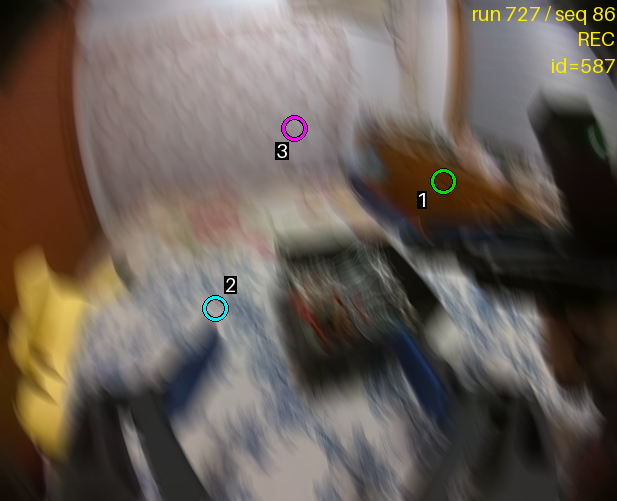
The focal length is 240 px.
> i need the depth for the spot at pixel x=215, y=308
About 9.9 inches.
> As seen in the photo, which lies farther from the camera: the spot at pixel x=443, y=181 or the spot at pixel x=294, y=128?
The spot at pixel x=294, y=128.
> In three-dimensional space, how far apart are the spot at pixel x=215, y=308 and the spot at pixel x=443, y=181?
About 60.8 inches.
